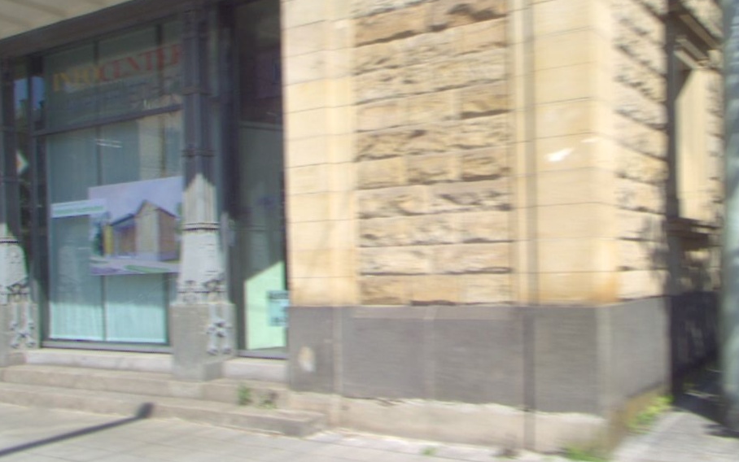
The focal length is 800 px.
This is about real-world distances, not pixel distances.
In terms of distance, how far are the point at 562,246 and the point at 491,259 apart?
0.82 metres

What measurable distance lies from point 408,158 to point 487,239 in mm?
998

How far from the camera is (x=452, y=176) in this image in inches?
248

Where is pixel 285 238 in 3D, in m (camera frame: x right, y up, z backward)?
(-0.74, -0.08, -7.27)

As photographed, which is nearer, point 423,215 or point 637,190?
point 423,215

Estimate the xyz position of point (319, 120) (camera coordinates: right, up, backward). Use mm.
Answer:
(-417, 919, -7153)

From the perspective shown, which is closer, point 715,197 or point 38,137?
point 38,137

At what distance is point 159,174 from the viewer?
27.9ft

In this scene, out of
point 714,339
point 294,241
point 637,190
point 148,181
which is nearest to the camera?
point 294,241

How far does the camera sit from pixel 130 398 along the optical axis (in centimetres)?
803

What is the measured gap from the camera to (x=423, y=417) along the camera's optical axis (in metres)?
6.35

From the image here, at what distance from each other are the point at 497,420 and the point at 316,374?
72.9 inches

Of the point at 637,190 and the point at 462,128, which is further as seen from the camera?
the point at 637,190

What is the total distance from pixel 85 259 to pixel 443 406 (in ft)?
18.1

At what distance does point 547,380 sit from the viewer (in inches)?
232

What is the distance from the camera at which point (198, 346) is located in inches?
336

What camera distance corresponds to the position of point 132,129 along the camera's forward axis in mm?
9748

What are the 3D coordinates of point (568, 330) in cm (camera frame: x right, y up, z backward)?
(165, -79, -645)

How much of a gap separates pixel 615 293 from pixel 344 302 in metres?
2.61

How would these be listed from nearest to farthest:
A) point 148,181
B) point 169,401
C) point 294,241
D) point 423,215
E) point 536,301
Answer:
point 536,301 < point 423,215 < point 294,241 < point 169,401 < point 148,181

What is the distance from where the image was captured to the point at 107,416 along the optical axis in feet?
25.8

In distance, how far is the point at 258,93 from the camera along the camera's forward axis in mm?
7483

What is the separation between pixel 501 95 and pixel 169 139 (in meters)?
3.99
